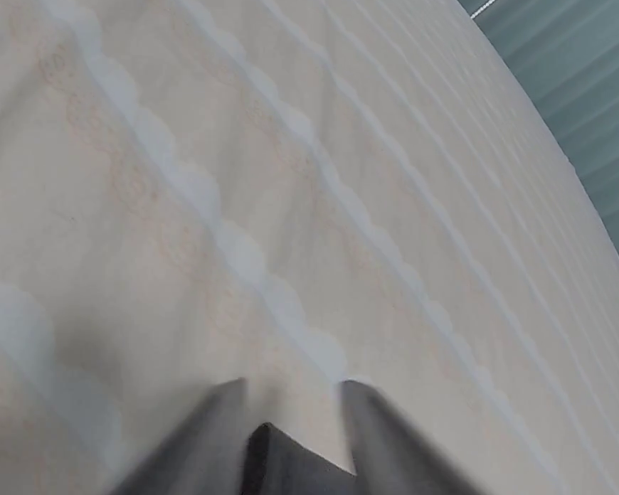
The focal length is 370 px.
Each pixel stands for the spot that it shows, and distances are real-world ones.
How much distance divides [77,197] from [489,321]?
0.265m

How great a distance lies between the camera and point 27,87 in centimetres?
10.3

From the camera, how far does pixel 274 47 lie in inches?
8.18

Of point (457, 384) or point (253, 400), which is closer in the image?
point (253, 400)

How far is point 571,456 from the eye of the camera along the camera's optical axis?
28.2 centimetres

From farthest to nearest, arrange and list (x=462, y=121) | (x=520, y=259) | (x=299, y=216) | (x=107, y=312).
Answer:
(x=462, y=121) → (x=520, y=259) → (x=299, y=216) → (x=107, y=312)

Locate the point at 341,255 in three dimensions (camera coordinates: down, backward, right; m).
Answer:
(0.004, -0.180, 0.015)

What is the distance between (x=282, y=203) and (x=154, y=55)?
9.1 centimetres

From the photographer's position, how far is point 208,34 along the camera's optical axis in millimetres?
174

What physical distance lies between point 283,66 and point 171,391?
0.186 meters

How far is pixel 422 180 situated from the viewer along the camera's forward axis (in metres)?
0.265

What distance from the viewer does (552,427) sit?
27.0 cm

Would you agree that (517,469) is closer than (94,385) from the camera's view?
No

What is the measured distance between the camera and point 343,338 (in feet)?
0.532

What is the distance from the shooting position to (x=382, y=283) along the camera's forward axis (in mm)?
192

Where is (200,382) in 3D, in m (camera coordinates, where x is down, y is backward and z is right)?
(0.045, -0.116, -0.035)

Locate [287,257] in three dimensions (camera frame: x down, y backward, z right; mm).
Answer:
(4, -157, -9)

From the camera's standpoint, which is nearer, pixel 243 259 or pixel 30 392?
pixel 30 392

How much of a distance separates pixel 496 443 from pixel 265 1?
336 millimetres

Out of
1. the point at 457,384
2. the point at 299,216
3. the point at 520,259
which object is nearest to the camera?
the point at 299,216

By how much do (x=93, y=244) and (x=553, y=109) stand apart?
5.430ft

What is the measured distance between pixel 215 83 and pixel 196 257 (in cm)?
9.0

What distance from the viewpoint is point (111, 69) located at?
12.9 cm
